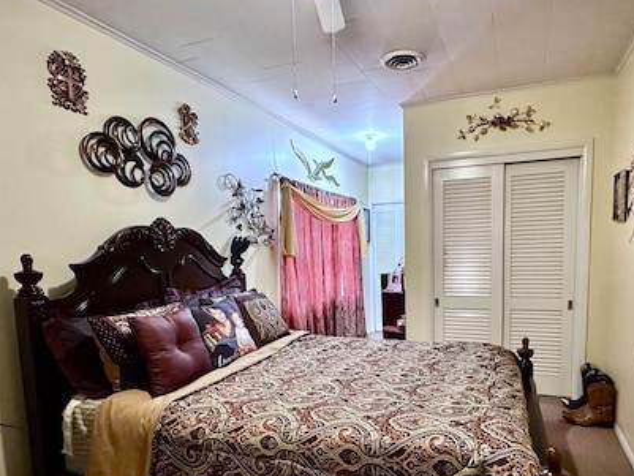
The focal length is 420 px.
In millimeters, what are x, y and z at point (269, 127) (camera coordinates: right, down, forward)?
(-395, -977, 4111)

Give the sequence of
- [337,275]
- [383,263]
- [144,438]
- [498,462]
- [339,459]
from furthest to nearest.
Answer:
[383,263]
[337,275]
[144,438]
[339,459]
[498,462]

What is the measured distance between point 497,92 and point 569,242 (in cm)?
138

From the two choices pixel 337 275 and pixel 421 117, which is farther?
pixel 337 275

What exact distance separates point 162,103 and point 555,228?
3.09 m

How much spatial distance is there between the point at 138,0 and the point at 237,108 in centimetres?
133

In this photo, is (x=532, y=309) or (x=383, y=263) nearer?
(x=532, y=309)

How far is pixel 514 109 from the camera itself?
11.4 ft

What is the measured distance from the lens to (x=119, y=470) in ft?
5.60

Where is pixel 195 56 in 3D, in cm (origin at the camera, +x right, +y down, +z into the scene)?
(-75, -114, 302)

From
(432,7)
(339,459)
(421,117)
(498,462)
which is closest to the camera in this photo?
(498,462)

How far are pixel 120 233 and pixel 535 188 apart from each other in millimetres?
3074

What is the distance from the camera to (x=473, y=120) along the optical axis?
363 centimetres

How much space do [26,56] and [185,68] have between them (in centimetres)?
106

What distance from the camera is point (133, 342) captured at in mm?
2039

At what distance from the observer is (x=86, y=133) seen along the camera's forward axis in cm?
253

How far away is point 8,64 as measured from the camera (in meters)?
2.22

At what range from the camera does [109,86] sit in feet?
8.87

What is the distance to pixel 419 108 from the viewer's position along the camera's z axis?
3.86 m

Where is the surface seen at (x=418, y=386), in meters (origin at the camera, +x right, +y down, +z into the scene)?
(0.46, 0.67, 1.80)

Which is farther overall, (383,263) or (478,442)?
(383,263)

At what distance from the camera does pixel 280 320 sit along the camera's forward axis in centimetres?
305

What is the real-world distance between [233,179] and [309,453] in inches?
102
